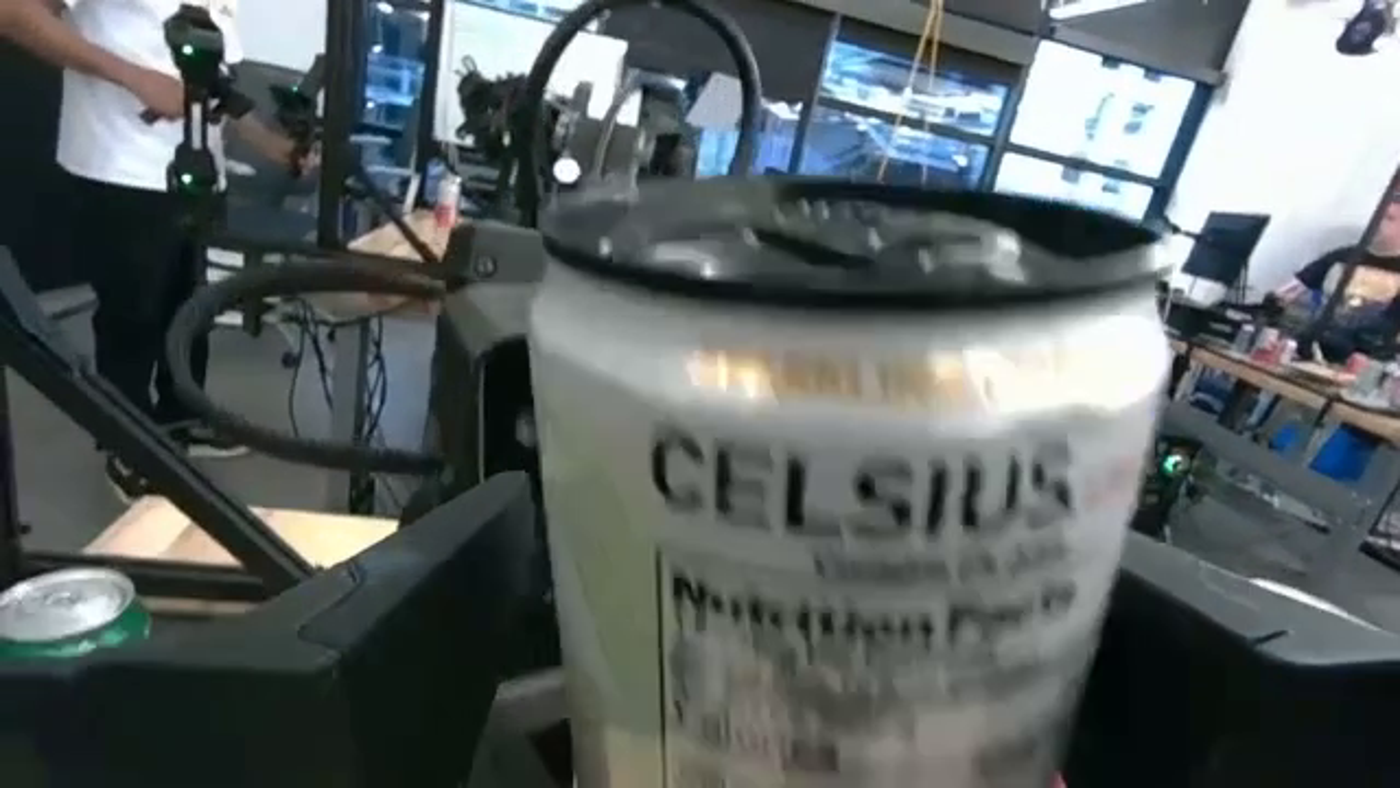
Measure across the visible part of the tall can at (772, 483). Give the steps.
Actual size ≈ 5.1 cm
Opposite edges: (543, 483), (1136, 483)
Size in the image = 1136 - 543 = 593 px
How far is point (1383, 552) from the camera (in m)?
2.840
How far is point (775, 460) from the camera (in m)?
0.050
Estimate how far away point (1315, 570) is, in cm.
276.8
